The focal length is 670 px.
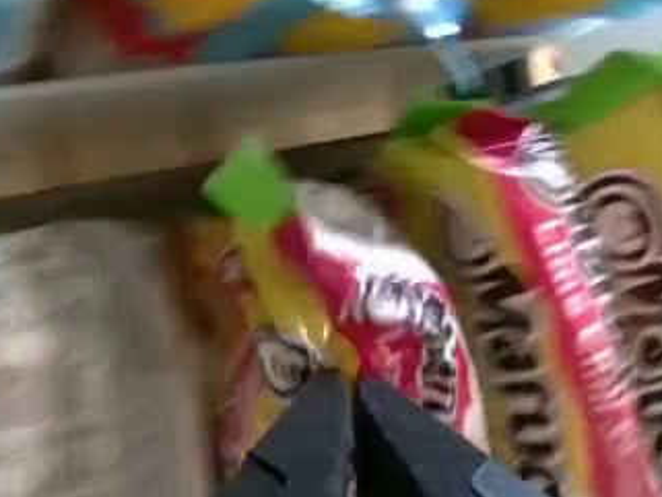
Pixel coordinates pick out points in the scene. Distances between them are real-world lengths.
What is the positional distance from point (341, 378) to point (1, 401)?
0.062m

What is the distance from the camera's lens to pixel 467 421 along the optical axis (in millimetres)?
117

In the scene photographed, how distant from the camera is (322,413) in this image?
89 millimetres

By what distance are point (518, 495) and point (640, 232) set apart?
0.260 ft

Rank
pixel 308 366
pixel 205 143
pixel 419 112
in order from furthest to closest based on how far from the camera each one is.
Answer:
pixel 205 143, pixel 419 112, pixel 308 366

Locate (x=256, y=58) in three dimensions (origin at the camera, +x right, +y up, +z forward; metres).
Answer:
(-0.016, 0.040, 0.145)

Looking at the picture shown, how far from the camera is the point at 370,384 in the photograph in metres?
0.101

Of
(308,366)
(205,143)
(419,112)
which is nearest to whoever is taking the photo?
(308,366)

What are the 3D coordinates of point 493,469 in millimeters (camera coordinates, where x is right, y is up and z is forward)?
(18, -24, 73)

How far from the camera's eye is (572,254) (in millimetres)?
122

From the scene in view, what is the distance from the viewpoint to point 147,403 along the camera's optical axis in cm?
13.8

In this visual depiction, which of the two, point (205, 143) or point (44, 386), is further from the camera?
point (205, 143)

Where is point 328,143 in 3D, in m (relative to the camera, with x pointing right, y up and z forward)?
(-0.001, 0.035, 0.226)

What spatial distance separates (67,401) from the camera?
0.410 feet

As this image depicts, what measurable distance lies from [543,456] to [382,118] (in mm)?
137

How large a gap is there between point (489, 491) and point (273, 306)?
0.060 m

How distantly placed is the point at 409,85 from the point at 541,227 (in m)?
0.124

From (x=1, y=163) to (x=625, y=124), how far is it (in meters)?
0.163

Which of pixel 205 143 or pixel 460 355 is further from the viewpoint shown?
pixel 205 143

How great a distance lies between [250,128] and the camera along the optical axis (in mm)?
216

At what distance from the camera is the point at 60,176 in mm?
196

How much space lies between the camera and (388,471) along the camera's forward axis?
0.078m
